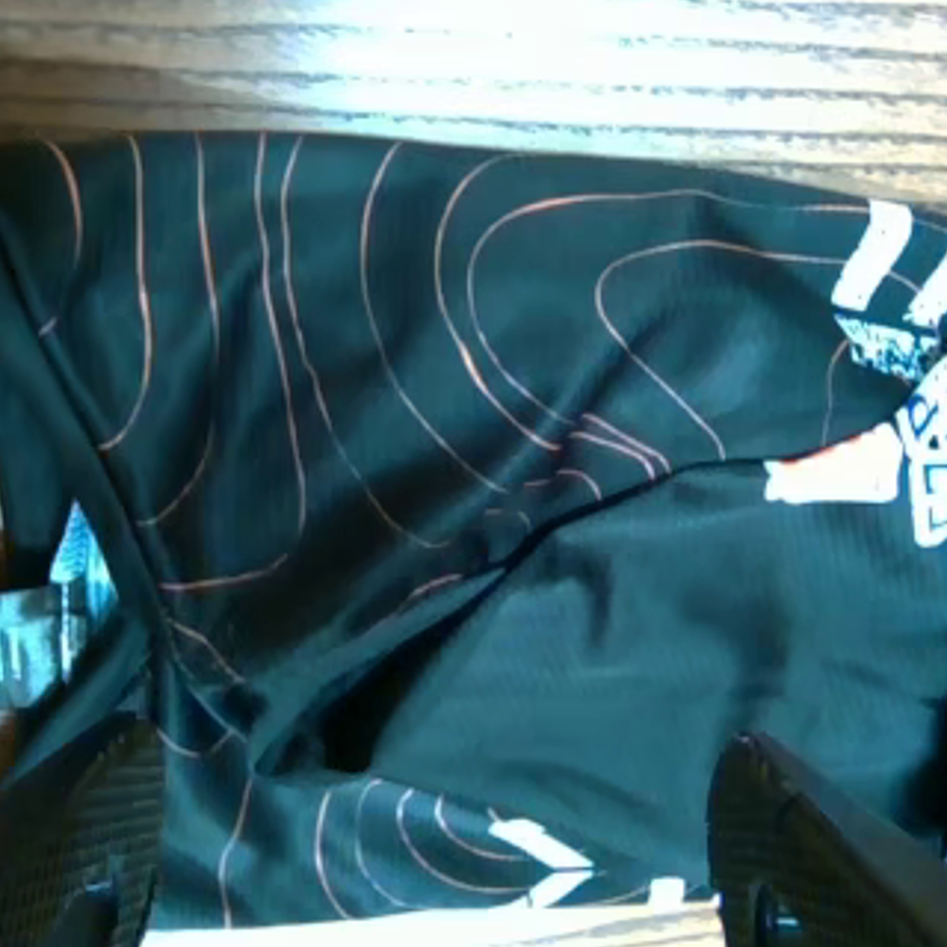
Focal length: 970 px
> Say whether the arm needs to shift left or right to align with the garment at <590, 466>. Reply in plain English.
Relative to the gripper, the garment at <590, 466> is on the right.
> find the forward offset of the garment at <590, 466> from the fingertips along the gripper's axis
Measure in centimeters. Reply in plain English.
Along the gripper's pointing direction, the garment at <590, 466> lies ahead of the fingertips by 8.9 cm.
